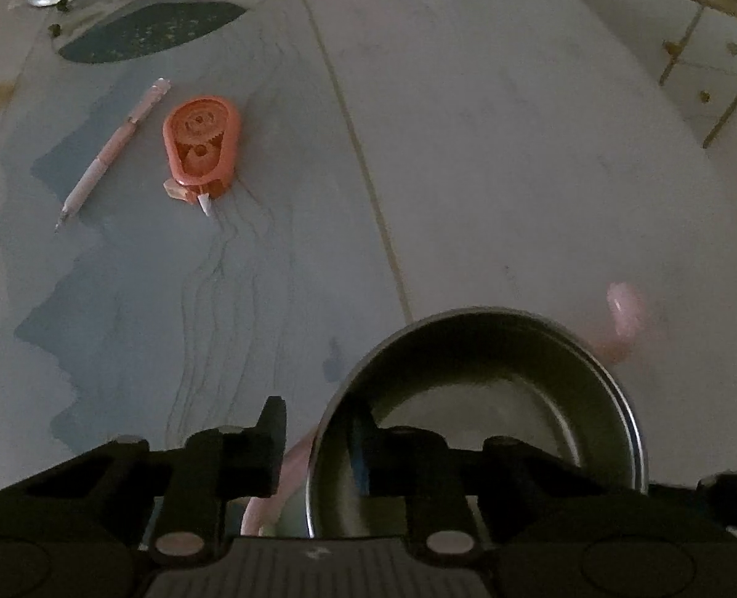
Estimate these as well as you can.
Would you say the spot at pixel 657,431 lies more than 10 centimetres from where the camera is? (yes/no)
Yes.

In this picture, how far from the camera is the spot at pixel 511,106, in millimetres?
Approximately 315 millimetres.

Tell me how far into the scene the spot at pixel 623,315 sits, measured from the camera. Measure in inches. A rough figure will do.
Approximately 7 inches.

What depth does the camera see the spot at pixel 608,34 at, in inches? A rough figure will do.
Approximately 15 inches.

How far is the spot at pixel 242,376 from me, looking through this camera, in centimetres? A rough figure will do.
Approximately 22 centimetres.

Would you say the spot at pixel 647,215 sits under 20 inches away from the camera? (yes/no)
Yes.

